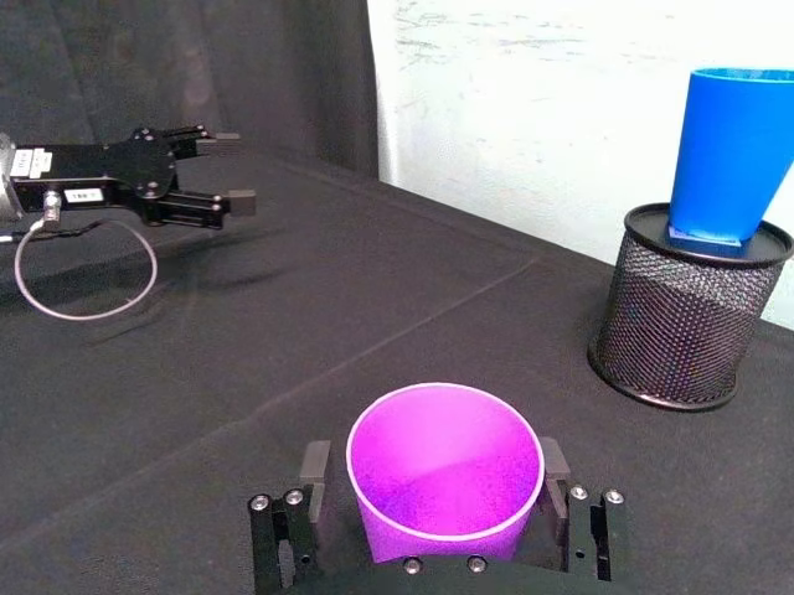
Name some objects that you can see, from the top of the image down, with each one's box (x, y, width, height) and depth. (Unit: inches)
1. blue cup: [670, 68, 124, 174], 9.4 in
2. black mesh pen holder: [588, 203, 206, 207], 10.2 in

